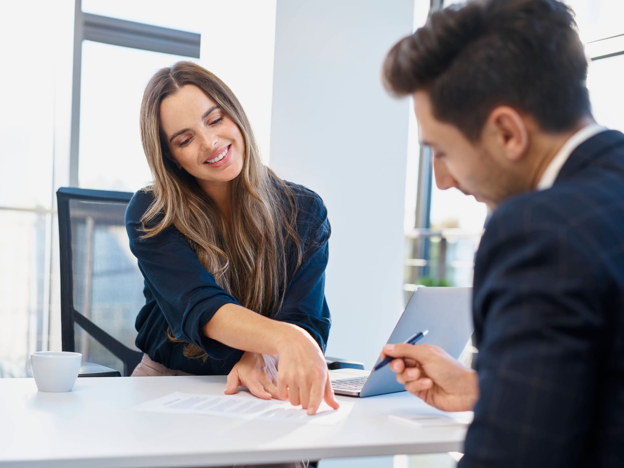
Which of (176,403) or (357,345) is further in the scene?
(357,345)

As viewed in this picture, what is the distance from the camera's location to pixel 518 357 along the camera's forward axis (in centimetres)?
56

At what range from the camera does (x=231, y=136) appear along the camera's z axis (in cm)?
172

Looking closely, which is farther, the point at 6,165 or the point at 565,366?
the point at 6,165

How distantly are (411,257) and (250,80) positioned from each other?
2.20 meters

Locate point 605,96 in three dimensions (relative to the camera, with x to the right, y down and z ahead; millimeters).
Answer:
(1479, -691, 3209)

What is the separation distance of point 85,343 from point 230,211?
0.63 m

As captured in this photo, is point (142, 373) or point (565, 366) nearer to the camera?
point (565, 366)

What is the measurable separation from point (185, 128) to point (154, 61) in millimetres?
1937

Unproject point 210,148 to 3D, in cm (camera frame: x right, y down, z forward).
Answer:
(-27, -22, 167)

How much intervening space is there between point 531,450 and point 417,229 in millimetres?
4067

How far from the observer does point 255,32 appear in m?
2.90

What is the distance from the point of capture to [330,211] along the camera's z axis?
9.63 ft

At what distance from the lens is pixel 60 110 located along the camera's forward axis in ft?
10.5

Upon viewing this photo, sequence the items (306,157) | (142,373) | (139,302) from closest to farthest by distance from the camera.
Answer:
1. (142,373)
2. (139,302)
3. (306,157)

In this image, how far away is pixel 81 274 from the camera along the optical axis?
6.48ft

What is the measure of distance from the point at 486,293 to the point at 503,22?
33 centimetres

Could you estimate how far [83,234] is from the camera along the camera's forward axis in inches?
78.6

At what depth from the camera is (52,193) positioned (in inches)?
125

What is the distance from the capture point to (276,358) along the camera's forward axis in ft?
4.88

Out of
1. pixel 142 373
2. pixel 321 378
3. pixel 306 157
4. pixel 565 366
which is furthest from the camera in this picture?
pixel 306 157

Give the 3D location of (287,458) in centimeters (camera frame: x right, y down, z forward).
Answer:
(-4, 32, 91)

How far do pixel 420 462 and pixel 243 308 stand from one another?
2094 millimetres
